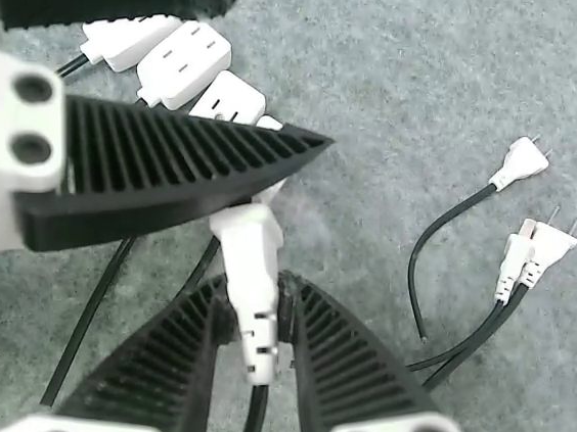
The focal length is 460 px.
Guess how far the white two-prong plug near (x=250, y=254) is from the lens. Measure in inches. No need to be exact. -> Relative to the camera, the white two-prong plug near (x=250, y=254) sits at a depth of 5 inches.
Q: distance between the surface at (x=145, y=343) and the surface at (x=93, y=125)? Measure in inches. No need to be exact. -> The surface at (x=145, y=343) and the surface at (x=93, y=125) are 2 inches apart.
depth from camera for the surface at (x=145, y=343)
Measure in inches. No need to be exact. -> The surface at (x=145, y=343) is at a depth of 4 inches.
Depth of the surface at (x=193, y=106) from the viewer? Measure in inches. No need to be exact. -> The camera sees the surface at (x=193, y=106) at a depth of 10 inches.
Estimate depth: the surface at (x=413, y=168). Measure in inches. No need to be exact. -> From where the picture was taken, the surface at (x=413, y=168) is about 11 inches away.
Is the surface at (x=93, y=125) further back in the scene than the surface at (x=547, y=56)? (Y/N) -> N
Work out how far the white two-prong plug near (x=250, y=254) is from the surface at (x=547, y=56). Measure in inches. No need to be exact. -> The segment joining the white two-prong plug near (x=250, y=254) and the surface at (x=547, y=56) has a length of 12 inches.
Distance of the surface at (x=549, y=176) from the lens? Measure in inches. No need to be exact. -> The surface at (x=549, y=176) has a depth from the camera of 11 inches.
